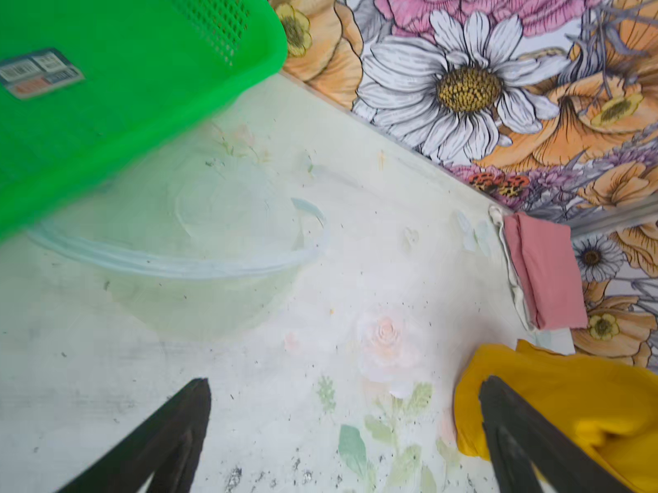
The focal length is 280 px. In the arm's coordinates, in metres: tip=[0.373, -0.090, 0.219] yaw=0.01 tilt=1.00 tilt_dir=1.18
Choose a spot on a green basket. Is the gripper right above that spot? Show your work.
Green basket: at (168, 58)
Going straight down, the gripper lands at: (225, 381)
Error right in the picture ≈ -0.116 m
Error up in the picture ≈ 0.314 m
Picture right, in the arm's axes = (cos(yaw), sin(yaw)) = (cos(0.01), sin(0.01)) = (1.000, 0.010)
Picture up, in the arm's axes = (-sin(yaw), cos(yaw)) = (-0.010, 1.000)
Move = error right * picture right + error up * picture up = -0.116 * (1.000, 0.010) + 0.314 * (-0.010, 1.000) = (-0.119, 0.313) m
New position = tip + move = (0.373, -0.090) + (-0.119, 0.313) = (0.254, 0.223) m
Distance to move = sqrt((-0.119)^2 + 0.313^2) = 0.335 m
Lined up (within 0.02 m)? 0.335 >= 0.02, so no
